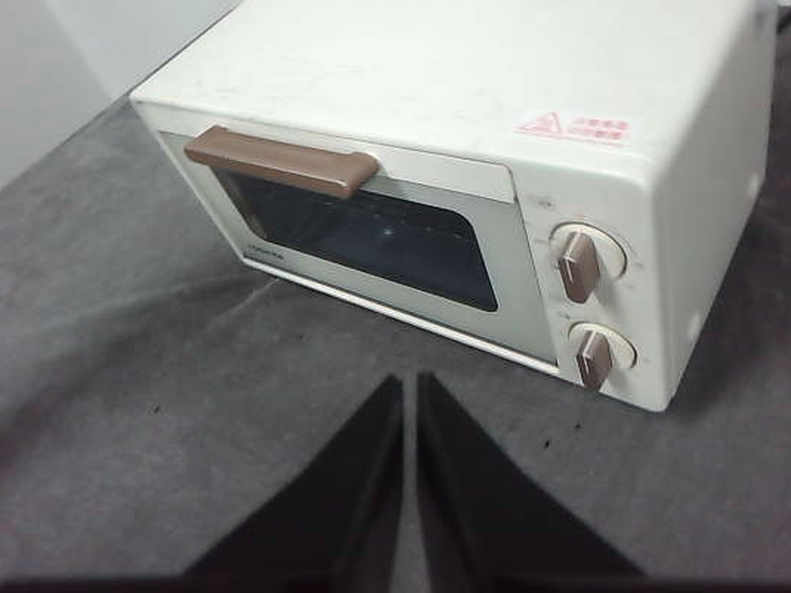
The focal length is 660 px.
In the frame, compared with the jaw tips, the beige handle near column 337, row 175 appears higher.
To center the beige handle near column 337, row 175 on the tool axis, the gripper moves 4 centimetres left and 2 centimetres down.
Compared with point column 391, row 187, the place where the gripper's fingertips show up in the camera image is lower.
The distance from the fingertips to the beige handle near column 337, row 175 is 23 centimetres.
